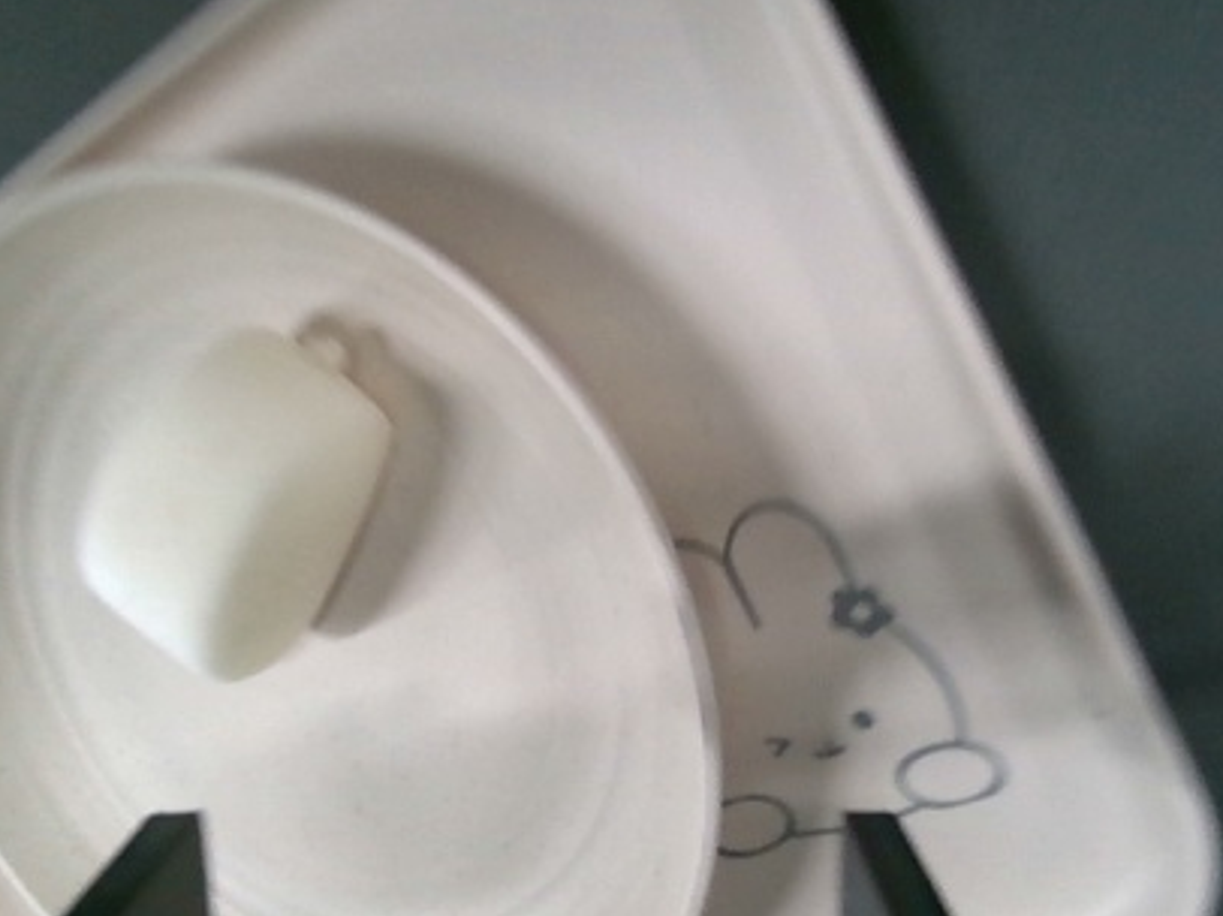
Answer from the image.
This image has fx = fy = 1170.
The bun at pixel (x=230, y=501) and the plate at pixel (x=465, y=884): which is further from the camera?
The plate is the more distant one.
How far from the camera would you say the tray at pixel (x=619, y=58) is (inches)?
Depth: 7.3 inches.
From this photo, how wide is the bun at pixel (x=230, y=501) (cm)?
About 4.6 centimetres.
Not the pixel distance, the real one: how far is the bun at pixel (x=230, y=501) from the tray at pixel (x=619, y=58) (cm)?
9.9 centimetres or so.
